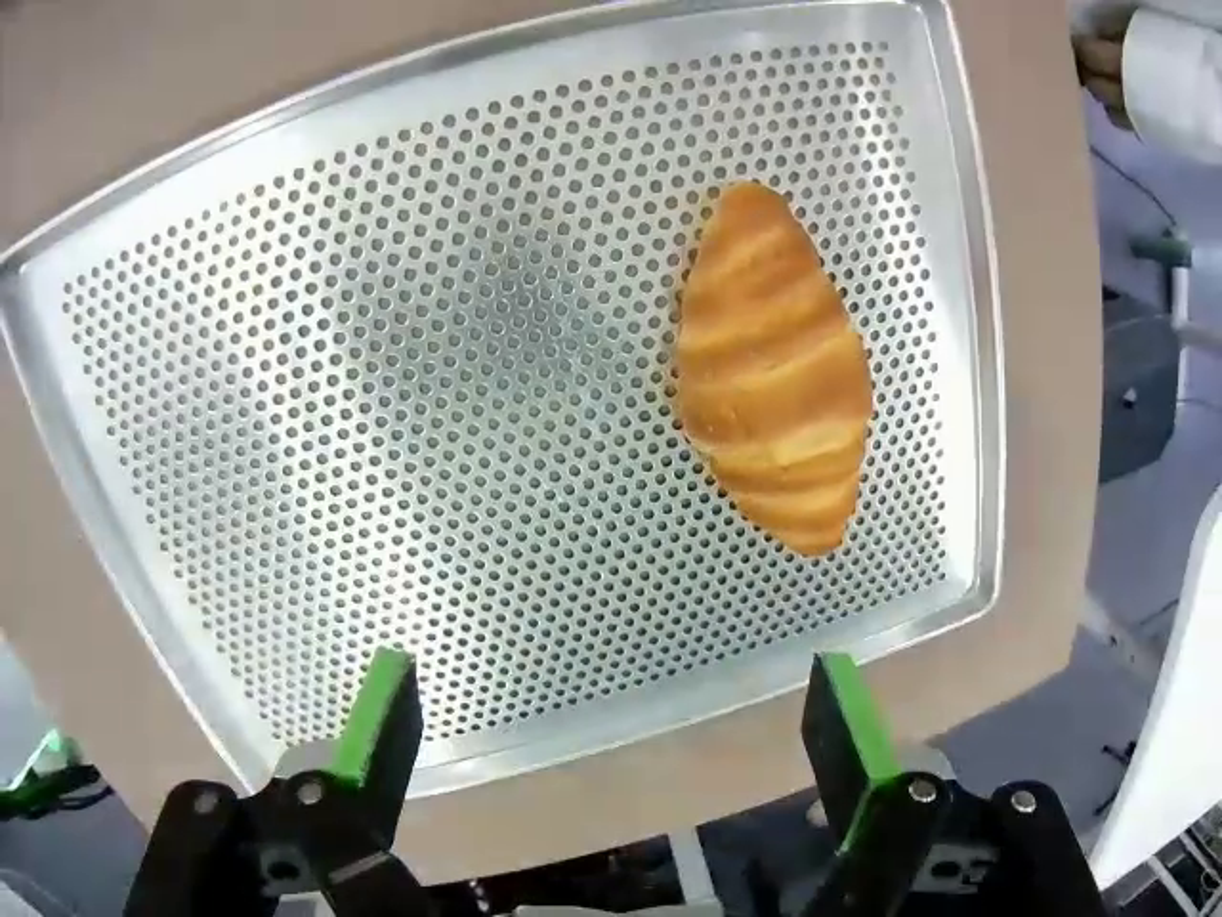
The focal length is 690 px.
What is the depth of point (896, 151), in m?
0.24
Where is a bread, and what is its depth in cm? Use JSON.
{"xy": [774, 365], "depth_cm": 22.3}
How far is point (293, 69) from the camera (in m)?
0.20
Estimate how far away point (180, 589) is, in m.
0.27
